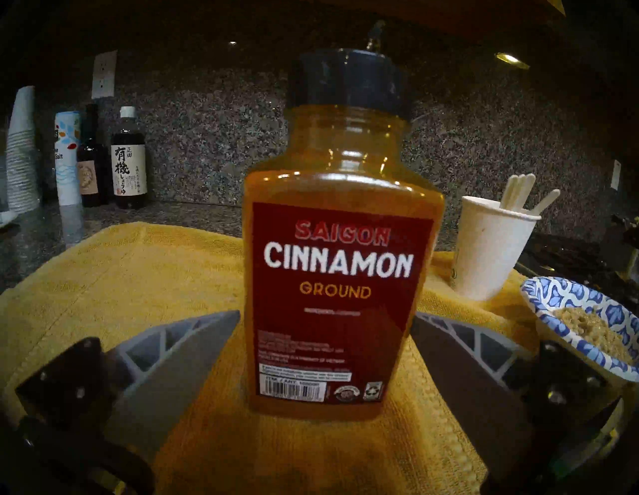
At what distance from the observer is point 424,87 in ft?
1.603

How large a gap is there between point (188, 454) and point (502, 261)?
0.999ft

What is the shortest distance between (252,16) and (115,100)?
1.155ft

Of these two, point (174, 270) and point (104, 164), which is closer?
point (174, 270)

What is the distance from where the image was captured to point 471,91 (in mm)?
495

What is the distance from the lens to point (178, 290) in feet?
0.702

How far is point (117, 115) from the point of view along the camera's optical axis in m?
0.452

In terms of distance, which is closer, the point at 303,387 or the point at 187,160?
the point at 303,387

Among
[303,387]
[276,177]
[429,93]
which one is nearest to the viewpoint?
[276,177]

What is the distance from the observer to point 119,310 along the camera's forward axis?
0.174 meters

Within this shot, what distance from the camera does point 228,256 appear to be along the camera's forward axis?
28.9cm

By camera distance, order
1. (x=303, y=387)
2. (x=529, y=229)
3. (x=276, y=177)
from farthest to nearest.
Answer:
(x=529, y=229) → (x=303, y=387) → (x=276, y=177)

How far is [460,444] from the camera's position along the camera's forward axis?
108 mm

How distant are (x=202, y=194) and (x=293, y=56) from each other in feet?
1.170

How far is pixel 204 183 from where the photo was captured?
1.743ft

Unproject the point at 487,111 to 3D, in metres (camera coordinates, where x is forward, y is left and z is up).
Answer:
(0.514, -0.408, 0.330)

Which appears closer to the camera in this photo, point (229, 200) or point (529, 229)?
point (529, 229)

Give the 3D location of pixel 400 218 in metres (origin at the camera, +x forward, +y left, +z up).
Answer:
(0.073, -0.025, 0.009)

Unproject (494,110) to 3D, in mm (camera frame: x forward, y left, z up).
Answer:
(513, -427, 335)

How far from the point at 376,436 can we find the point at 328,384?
0.055 meters

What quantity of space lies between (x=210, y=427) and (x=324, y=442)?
5.8cm

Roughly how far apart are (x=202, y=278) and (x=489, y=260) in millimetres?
299

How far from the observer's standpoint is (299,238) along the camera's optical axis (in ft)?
0.245
